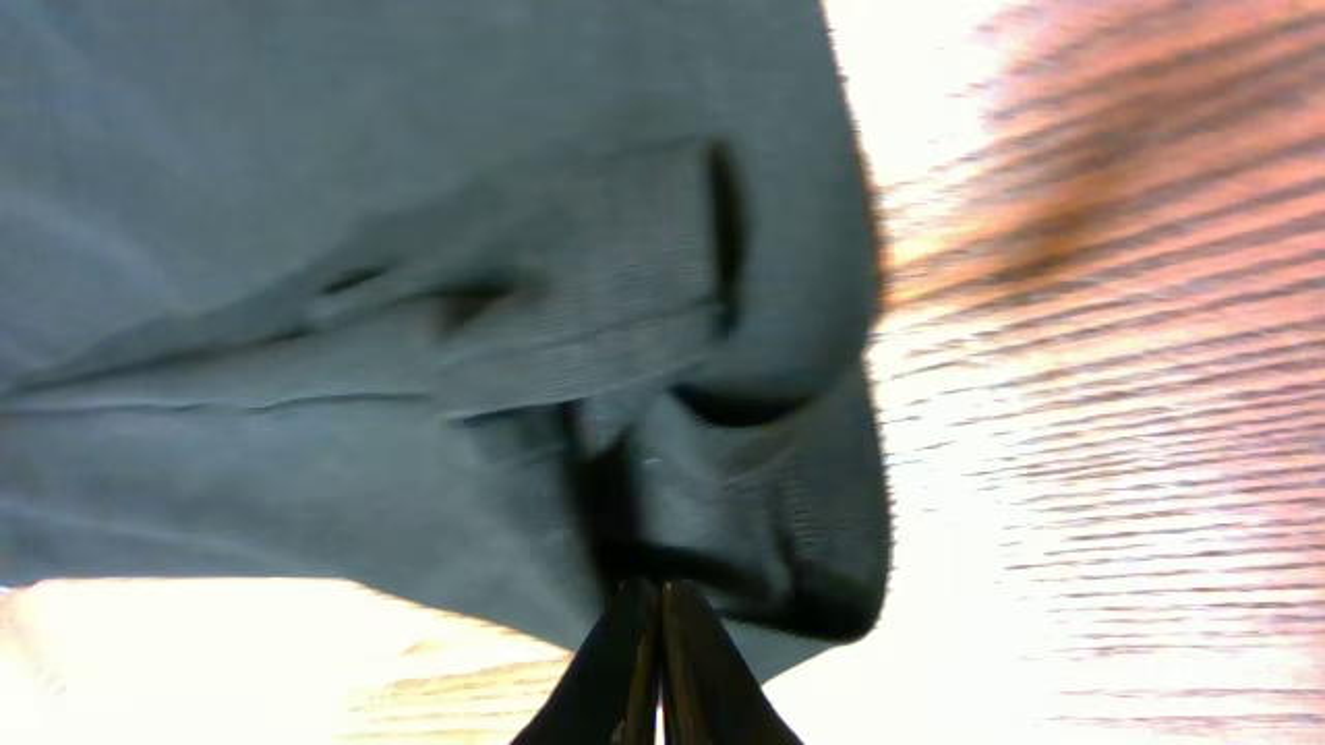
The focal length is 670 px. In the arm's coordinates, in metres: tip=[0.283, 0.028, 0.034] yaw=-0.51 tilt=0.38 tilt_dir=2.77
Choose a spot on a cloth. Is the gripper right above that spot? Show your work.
Cloth: at (439, 247)
Where the gripper would land: (730, 472)
Gap right in the image ≈ -0.066 m
Gap up in the image ≈ 0.034 m
Image right, in the arm's axes = (cos(yaw), sin(yaw)) = (cos(-0.51), sin(-0.51)) = (0.873, -0.488)
Image up, in the arm's axes = (-sin(yaw), cos(yaw)) = (0.488, 0.873)
Move = gap right * image right + gap up * image up = -0.066 * (0.873, -0.488) + 0.034 * (0.488, 0.873) = (-0.041, 0.062) m
Target = tip + move = (0.283, 0.028) + (-0.041, 0.062) = (0.242, 0.090) m
Distance to move = sqrt((-0.041)^2 + 0.062^2) = 0.074 m
Lined up (within 0.02 m)? 0.074 >= 0.02, so no
